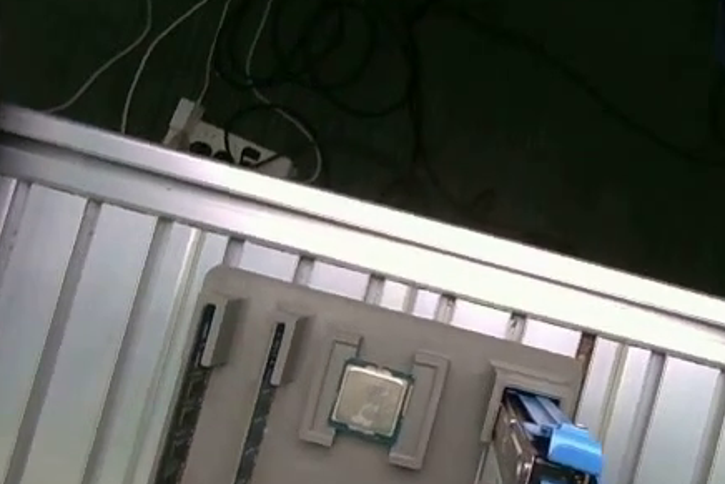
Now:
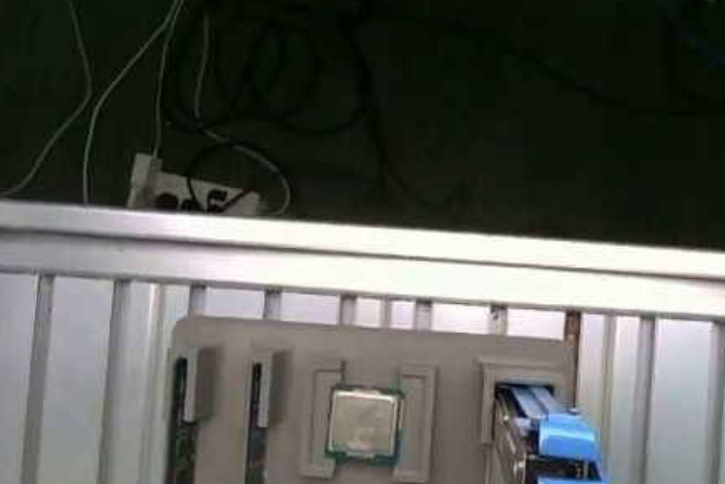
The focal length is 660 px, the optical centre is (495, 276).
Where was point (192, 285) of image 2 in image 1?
[231, 236]
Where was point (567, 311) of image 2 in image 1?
[584, 332]
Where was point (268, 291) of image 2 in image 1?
[302, 257]
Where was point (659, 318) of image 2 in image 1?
[669, 356]
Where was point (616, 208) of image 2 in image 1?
[635, 242]
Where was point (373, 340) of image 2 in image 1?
[394, 323]
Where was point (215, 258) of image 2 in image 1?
[258, 215]
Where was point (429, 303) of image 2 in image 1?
[454, 299]
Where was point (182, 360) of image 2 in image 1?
[210, 306]
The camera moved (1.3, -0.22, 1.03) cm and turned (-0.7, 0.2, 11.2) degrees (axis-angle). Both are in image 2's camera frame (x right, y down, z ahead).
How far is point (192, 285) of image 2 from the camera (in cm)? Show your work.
Match in image 1: (231, 236)
Lens distortion: small
With the camera's turn undone = (231, 236) rotated by (0.7, -0.2, -11.2) degrees = (225, 280)
Disparity in x = 225 − 192 = 33 px
Pixels from centre = 225 − 495 = -270 px
Depth = (focal length × move right − pixels from centre × move ahead) / disparity = (660 × 1.3 − (-270) × 1.03) / 33 = (858 − (-278.1)) / 33 = 1136.1 / 33 = 34.4 cm
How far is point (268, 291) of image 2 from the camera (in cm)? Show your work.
Match in image 1: (302, 257)
Lens distortion: small
With the camera's turn undone = (302, 257) rotated by (0.7, -0.2, -11.2) degrees = (299, 287)
Disparity in x = 299 − 268 = 31 px
Pixels from centre = 299 − 495 = -196 px
Depth = (focal length × move right − pixels from centre × move ahead) / disparity = (660 × 1.3 − (-196) × 1.03) / 31 = (858 − (-201.88)) / 31 = 1059.88 / 31 = 34.2 cm
